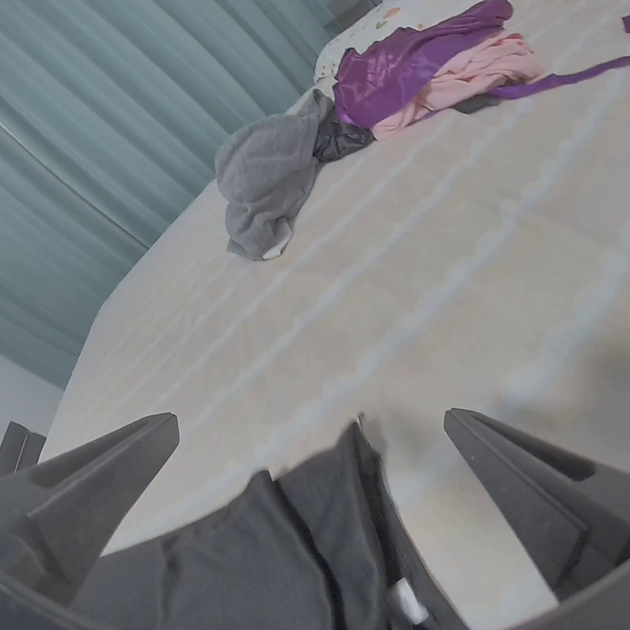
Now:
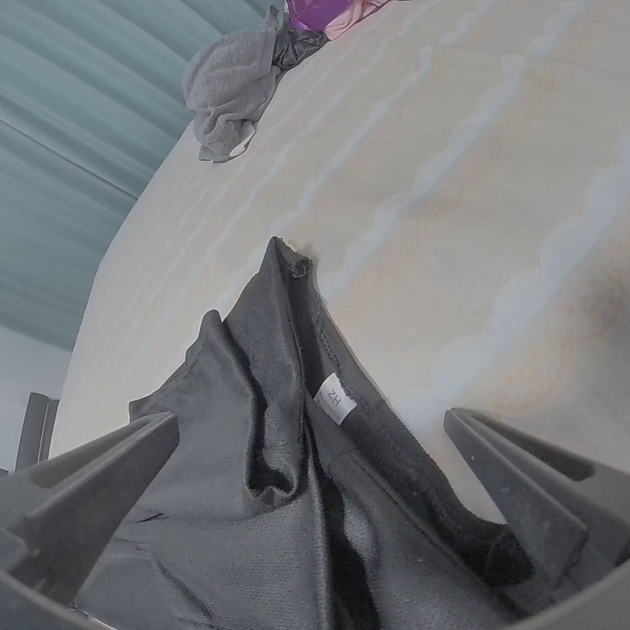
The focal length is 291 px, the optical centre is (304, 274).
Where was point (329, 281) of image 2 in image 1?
[400, 482]
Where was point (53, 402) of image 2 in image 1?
[34, 436]
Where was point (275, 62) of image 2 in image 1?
[315, 153]
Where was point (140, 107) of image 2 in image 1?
[162, 158]
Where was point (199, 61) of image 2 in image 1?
[236, 142]
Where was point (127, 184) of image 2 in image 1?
[139, 232]
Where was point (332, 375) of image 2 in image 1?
[404, 584]
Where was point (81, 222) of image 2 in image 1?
[87, 261]
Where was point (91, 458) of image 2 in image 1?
on the gripper
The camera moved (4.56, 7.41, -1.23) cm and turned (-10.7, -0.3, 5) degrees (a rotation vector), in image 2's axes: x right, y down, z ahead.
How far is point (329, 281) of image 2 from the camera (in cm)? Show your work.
Same point in image 1: (400, 482)
Lens distortion: too large to triangulate
Depth by eye ≈ 15.5 cm
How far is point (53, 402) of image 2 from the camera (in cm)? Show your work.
Same point in image 1: (34, 436)
Lens distortion: too large to triangulate
Depth by eye ≈ 168.0 cm
